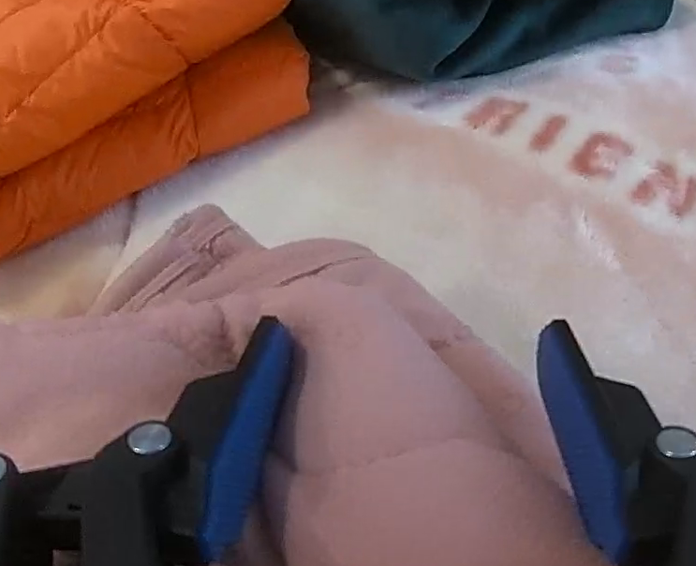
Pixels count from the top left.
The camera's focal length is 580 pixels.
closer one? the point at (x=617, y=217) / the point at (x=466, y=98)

the point at (x=617, y=217)

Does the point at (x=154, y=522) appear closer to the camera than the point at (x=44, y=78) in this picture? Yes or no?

yes

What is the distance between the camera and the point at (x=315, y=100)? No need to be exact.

about 0.29m

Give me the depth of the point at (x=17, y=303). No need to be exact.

about 0.24m

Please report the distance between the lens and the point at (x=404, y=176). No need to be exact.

about 0.25m

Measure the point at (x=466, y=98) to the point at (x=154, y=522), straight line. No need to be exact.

about 0.26m

